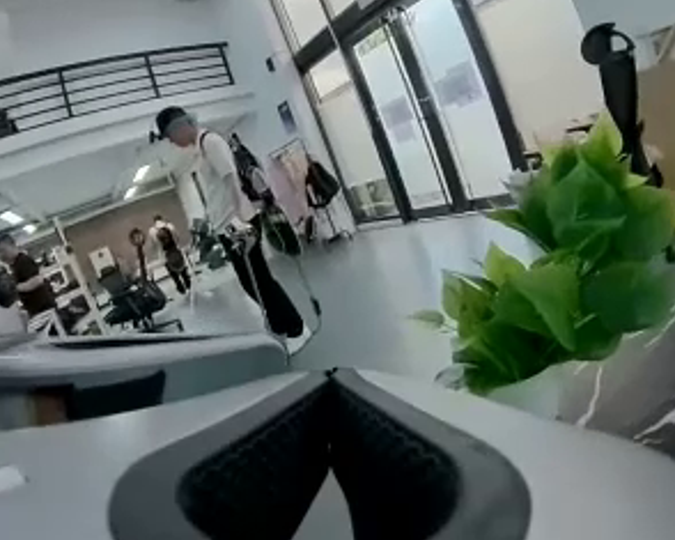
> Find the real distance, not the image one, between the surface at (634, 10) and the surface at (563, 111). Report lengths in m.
1.048 m
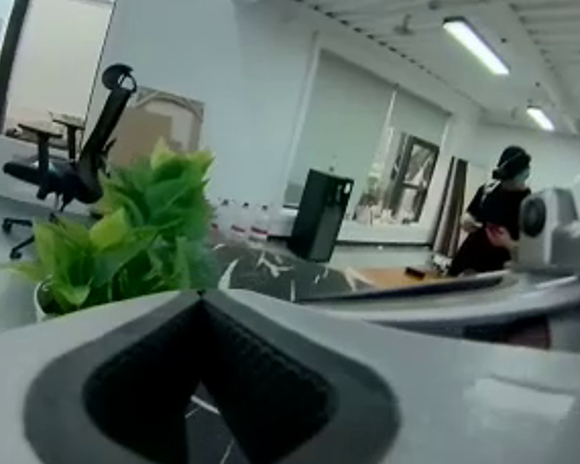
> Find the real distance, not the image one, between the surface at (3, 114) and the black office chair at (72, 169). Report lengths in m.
1.942 m
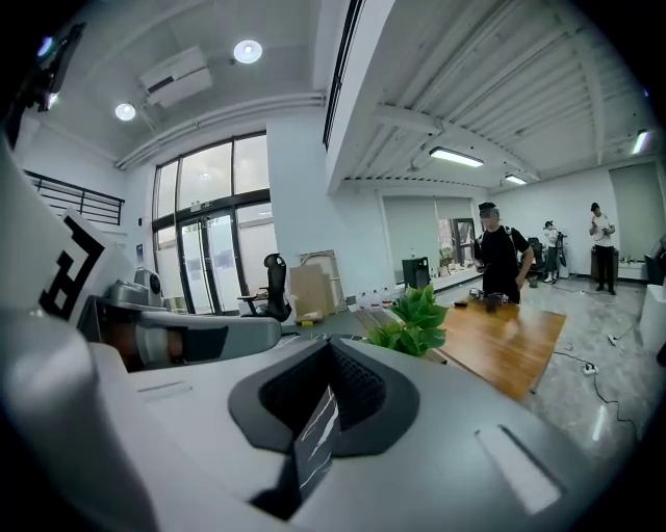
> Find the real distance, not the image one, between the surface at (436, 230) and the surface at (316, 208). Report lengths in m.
3.213 m
